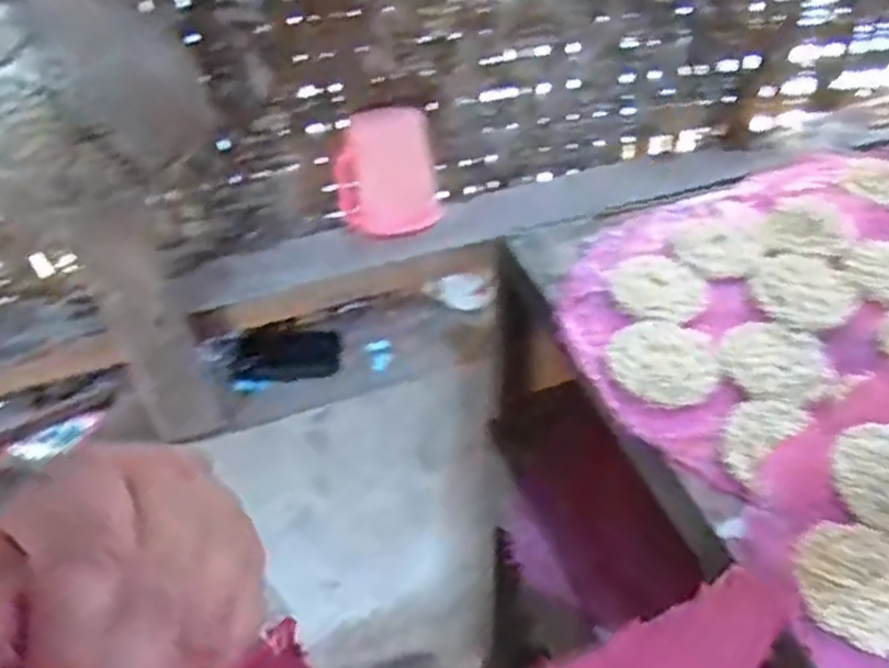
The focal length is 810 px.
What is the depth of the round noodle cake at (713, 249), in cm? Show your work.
Edge pixels: (667, 246), (759, 247)
Real size: about 7.9 cm
Size in the image = sqrt((759 - 667)^2 + (247 - 246)^2) = 92 px
Depth = focal length * real size / size in the image = 810 * 7.9 / 92 = 69.6 cm
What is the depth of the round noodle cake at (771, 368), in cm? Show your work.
Edge pixels: (719, 354), (837, 372)
Real size: about 8.7 cm
Size in the image = sqrt((837 - 719)^2 + (372 - 354)^2) = 119 px
Depth = focal length * real size / size in the image = 810 * 8.7 / 119 = 59.2 cm
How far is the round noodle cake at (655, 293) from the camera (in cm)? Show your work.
Edge pixels: (604, 282), (707, 293)
Real size: about 8.3 cm
Size in the image = sqrt((707 - 604)^2 + (293 - 282)^2) = 104 px
Depth = focal length * real size / size in the image = 810 * 8.3 / 104 = 64.6 cm
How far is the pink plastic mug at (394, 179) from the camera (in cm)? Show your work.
Edge pixels: (390, 106), (389, 236)
Real size: about 13.8 cm
Size in the image = sqrt((390 - 389)^2 + (236 - 106)^2) = 130 px
Depth = focal length * real size / size in the image = 810 * 13.8 / 130 = 86.0 cm
